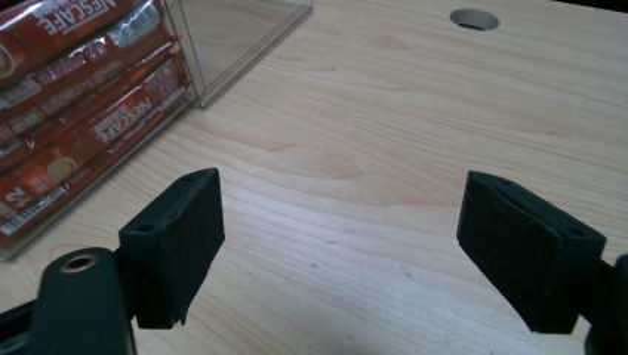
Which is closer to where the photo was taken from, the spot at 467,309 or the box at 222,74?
The spot at 467,309 sits closer.
